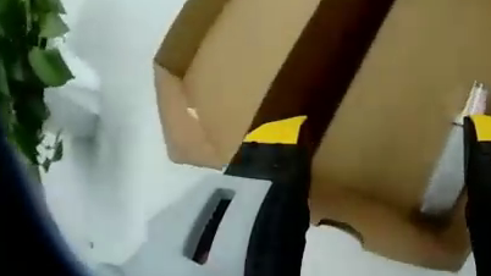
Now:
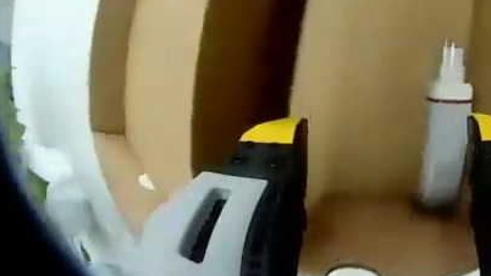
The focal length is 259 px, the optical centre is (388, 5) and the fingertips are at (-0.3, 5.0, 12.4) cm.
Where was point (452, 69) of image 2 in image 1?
[476, 103]
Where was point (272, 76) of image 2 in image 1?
[326, 84]
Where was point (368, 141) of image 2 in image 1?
[393, 148]
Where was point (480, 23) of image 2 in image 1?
out of view
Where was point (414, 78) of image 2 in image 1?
[444, 105]
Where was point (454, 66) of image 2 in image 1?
[478, 102]
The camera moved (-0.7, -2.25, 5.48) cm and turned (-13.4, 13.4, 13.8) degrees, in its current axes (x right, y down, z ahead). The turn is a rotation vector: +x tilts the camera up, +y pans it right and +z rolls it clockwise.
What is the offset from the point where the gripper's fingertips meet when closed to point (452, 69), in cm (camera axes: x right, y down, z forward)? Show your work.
Same point in image 1: (476, 103)
Lens distortion: too large to triangulate
Depth by eye ≈ 16.0 cm
Right of the camera ≈ 4.2 cm
Down from the camera ≈ 4.1 cm
From the fingertips = (right, down, depth) − fingertips = (4.2, 4.1, 16.0) − (-0.3, 5.0, 12.4) = (4.5, -0.9, 3.6) cm
Would the fingertips close on that exact spot? no
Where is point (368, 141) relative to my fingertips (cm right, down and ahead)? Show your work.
Same point in image 1: (393, 148)
Lens distortion: noticeable, but triangulation still works here
Corrected for the turn = (393, 148) rotated by (13.4, -13.4, -13.8) degrees = (359, 80)
Parallax in y = 80 − 141 = -61 px
Pixels from centre = 80 − 5 = 75 px
Depth = (focal length × move down − pixels from centre × move ahead) ÷ parallax = (259 × (-2.25) − 75 × 5.48) ÷ (-61) = (-582.75 − 411) ÷ (-61) = -993.75 ÷ (-61) = 16.3 cm
Right of the camera ≈ -1.4 cm
Down from the camera ≈ 9.5 cm
From the fingertips = (right, down, depth) − fingertips = (-1.4, 9.5, 16.3) − (-0.3, 5.0, 12.4) = (-1.1, 4.5, 3.9) cm
Would the fingertips close on that exact spot? no
